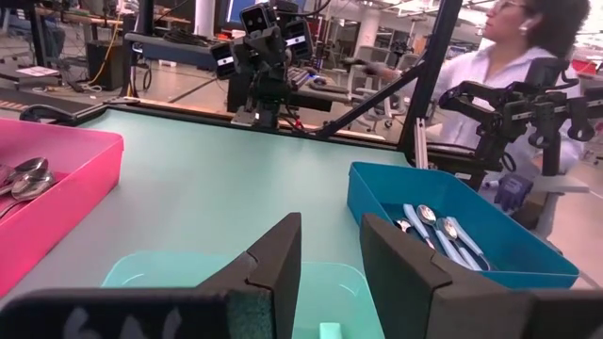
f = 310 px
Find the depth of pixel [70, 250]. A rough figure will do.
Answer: 0.31 m.
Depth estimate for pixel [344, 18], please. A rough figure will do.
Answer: 4.16 m.
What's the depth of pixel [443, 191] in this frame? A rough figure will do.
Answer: 0.54 m.
